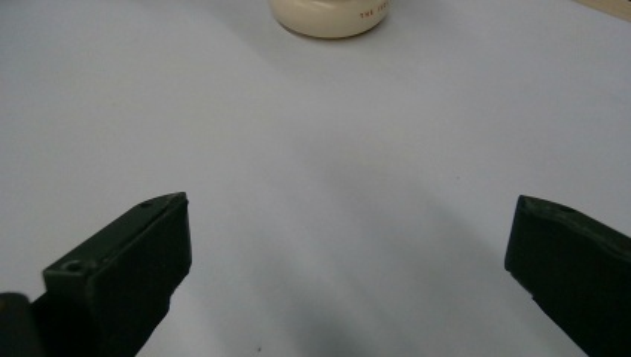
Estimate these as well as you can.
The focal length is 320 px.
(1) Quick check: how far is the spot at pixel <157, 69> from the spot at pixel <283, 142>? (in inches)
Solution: Just about 4.9 inches.
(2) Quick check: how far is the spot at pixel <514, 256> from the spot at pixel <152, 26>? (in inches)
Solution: Just about 12.1 inches.
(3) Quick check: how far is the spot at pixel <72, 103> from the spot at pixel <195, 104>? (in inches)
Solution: Just about 3.4 inches.
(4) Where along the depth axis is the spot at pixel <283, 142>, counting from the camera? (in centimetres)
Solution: Estimated at 19.6 centimetres.
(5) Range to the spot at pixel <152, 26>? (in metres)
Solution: Estimated at 0.273 metres.
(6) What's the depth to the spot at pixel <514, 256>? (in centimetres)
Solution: That's 8.0 centimetres.
